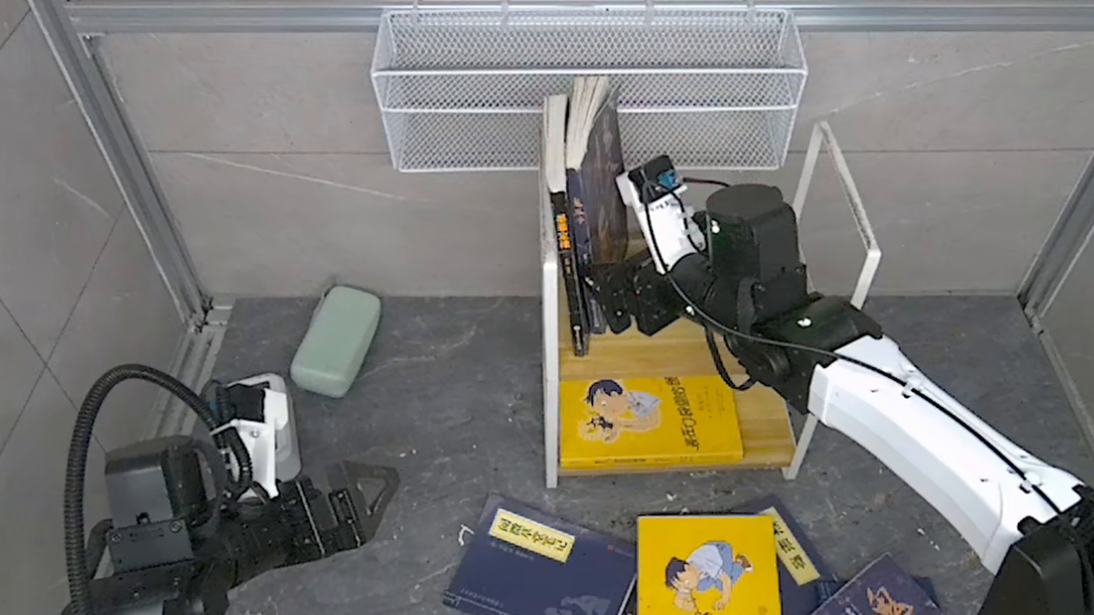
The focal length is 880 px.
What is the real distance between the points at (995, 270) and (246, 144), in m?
1.02
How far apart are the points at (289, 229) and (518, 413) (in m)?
0.40
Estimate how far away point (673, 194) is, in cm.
72.9
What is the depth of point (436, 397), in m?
1.13
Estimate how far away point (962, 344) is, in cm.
119.6
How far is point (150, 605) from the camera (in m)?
0.53
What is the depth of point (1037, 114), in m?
1.06
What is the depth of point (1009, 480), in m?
0.54
